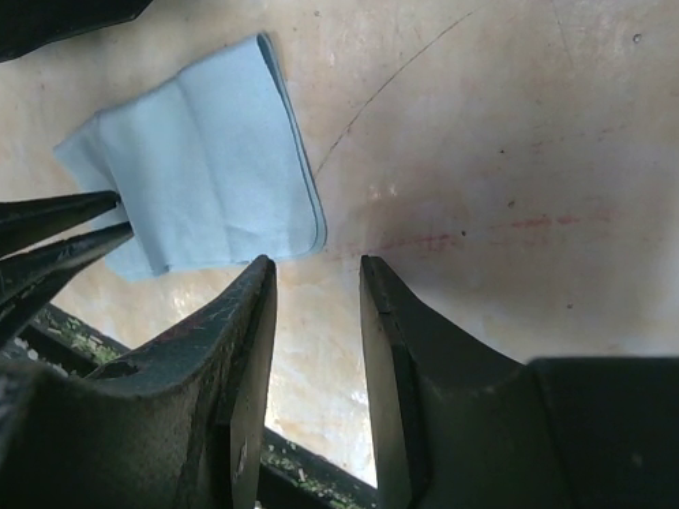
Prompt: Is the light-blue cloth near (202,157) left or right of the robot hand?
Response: left

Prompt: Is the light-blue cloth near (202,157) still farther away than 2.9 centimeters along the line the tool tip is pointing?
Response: yes

